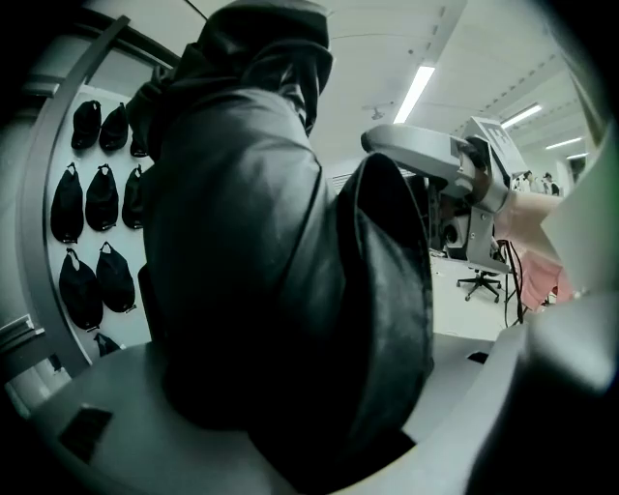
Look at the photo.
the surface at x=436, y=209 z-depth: 125 millimetres.
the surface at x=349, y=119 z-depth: 1966 millimetres.
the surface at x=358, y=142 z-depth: 2797 millimetres.
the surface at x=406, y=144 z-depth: 80 millimetres.
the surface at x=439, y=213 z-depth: 122 millimetres.
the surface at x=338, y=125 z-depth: 2125 millimetres.
